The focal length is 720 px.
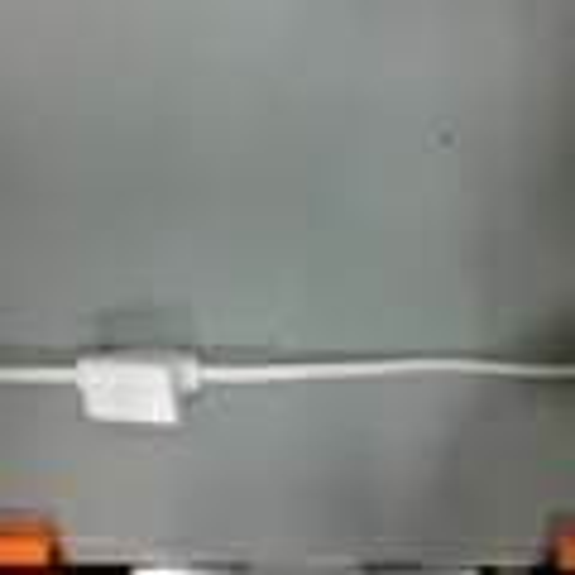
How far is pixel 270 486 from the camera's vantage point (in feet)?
1.240

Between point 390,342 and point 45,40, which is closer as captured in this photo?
point 45,40

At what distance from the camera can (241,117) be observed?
305mm

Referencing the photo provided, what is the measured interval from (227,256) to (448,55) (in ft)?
0.414

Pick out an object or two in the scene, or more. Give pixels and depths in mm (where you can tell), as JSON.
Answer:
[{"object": "switch block", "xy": [131, 385], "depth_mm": 326}, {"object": "cord", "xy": [385, 371]}]

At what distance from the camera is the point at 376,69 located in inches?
11.69

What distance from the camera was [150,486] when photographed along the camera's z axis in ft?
1.244

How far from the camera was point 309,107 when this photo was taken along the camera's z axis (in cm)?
30.3

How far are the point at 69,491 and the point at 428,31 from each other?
0.282 m

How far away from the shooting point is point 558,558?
1.273 ft

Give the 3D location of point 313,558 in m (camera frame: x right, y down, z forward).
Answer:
(0.001, 0.135, 0.396)

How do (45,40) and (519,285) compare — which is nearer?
(45,40)

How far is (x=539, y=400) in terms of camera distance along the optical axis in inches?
14.03

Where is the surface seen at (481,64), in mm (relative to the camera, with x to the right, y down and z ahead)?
(69, -99, 296)

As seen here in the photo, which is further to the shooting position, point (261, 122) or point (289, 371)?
point (289, 371)

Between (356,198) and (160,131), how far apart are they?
0.088 meters

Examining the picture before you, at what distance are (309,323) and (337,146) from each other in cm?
8.4

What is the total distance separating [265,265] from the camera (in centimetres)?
33.1
